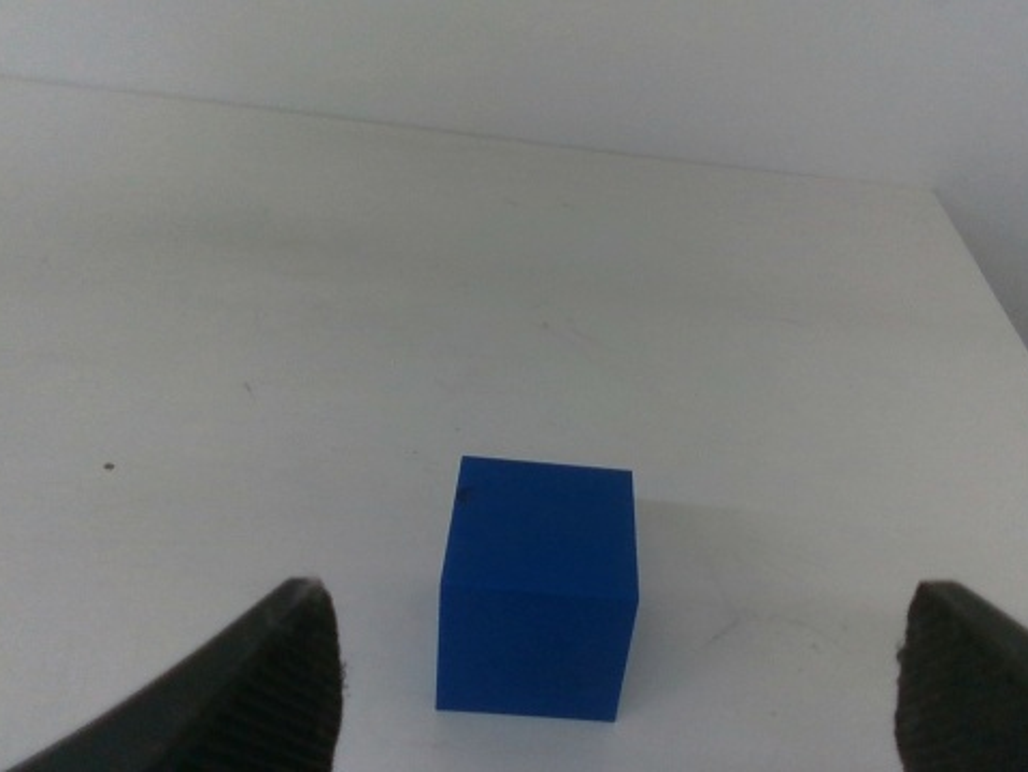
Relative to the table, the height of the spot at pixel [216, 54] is 3 cm.
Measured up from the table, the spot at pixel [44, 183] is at 0 cm.
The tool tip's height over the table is 13 cm.
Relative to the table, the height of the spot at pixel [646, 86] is 4 cm.
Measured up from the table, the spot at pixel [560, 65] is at 5 cm.
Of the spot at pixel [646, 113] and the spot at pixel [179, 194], the spot at pixel [179, 194] is lower.
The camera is 23 cm above the table.
